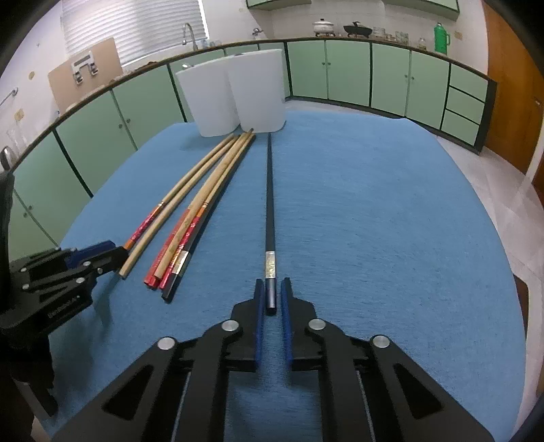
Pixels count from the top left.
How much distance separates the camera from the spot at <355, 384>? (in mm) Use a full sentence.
From the lens, the spot at <355, 384> is about 47 mm away.
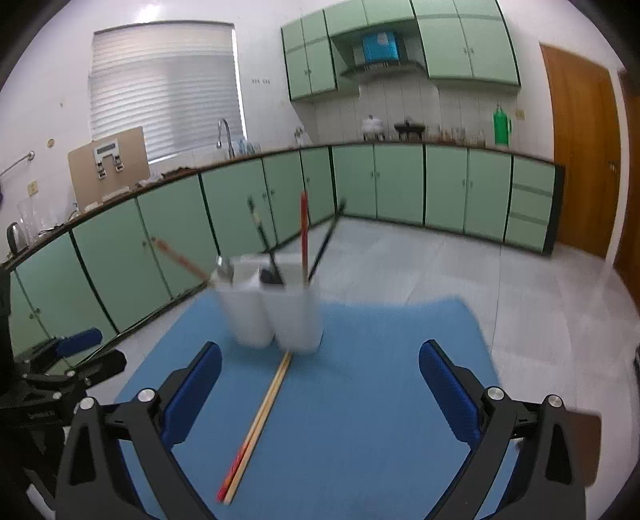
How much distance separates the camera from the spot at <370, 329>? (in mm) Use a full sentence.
From the lens, the spot at <370, 329> is about 380 mm away.
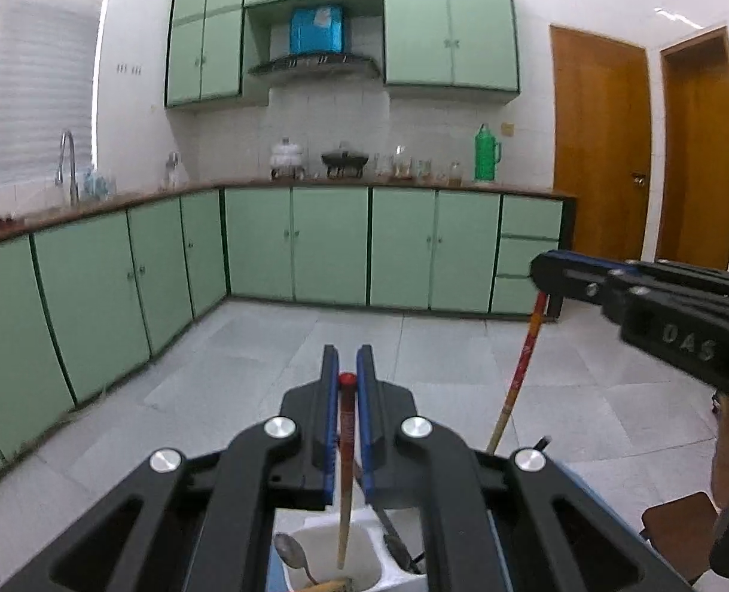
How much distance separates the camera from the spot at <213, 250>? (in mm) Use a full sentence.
From the lens, the spot at <213, 250> is about 2144 mm away.
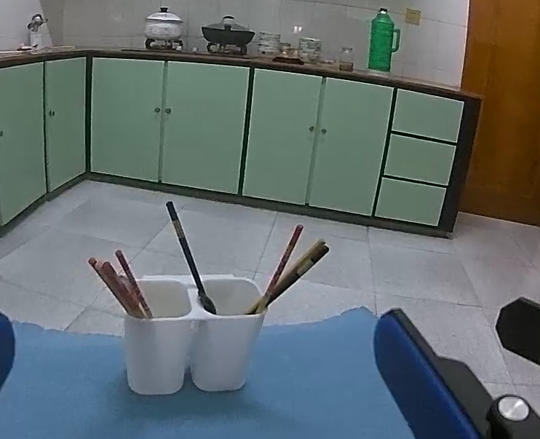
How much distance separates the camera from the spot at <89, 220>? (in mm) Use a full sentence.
From the lens, the spot at <89, 220> is about 2056 mm away.
